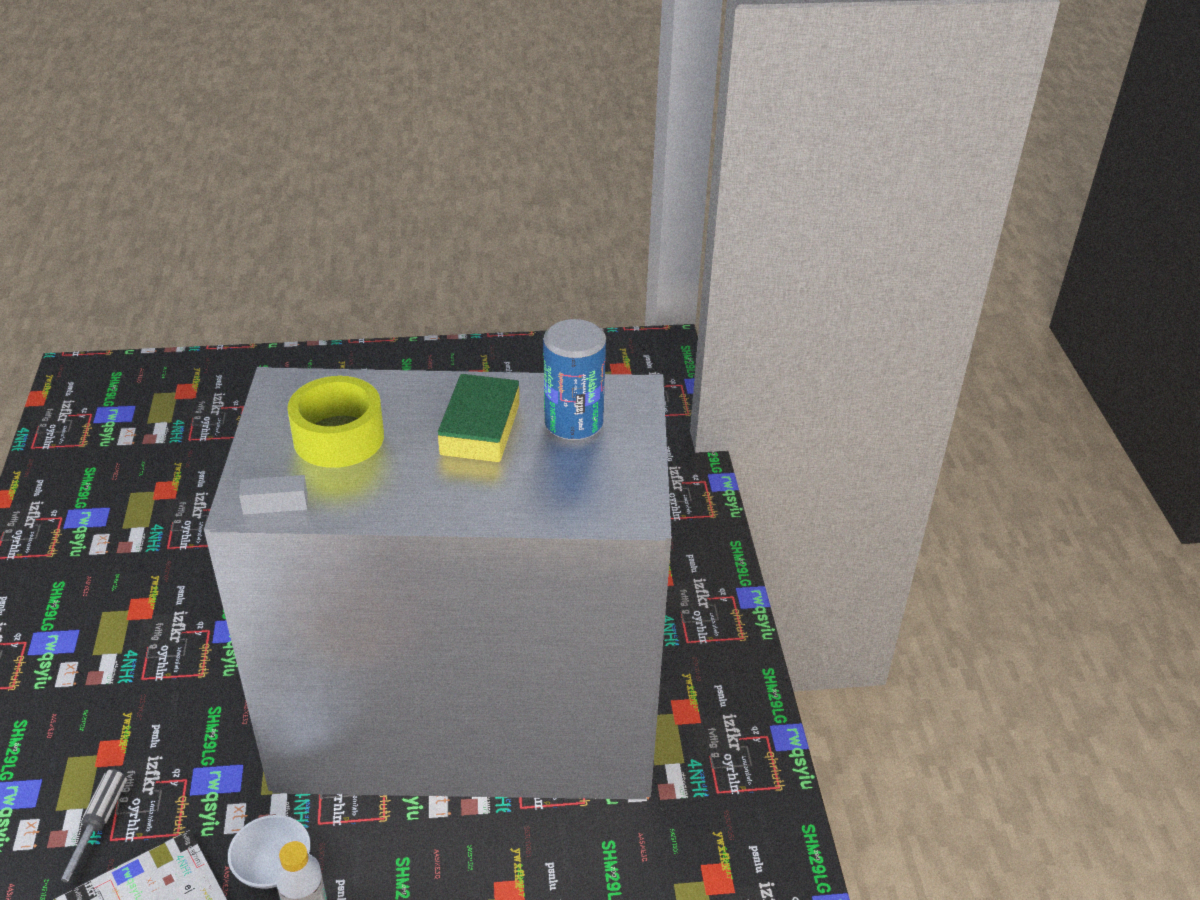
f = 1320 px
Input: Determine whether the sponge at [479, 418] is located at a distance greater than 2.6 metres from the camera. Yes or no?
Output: No
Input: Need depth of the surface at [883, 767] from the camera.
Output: Around 2.46 metres
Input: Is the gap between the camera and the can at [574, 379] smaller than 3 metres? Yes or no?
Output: Yes
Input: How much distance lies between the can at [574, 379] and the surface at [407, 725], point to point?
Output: Around 0.47 metres
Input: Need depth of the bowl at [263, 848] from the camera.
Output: Around 1.58 metres
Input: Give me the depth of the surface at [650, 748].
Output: Around 1.58 metres
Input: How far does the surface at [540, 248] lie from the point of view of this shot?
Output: Around 3.77 metres
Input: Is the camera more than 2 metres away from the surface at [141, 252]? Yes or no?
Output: Yes
